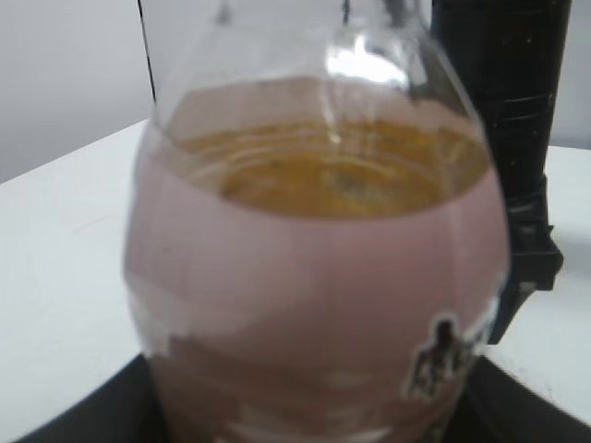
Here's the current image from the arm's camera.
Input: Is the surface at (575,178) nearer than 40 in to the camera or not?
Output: yes
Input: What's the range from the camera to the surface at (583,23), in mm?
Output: 384 mm
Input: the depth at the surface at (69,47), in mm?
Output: 497 mm
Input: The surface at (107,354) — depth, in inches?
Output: 8.5 in
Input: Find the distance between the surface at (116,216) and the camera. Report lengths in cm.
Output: 32.9 cm
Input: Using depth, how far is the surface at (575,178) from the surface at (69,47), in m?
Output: 0.508 m
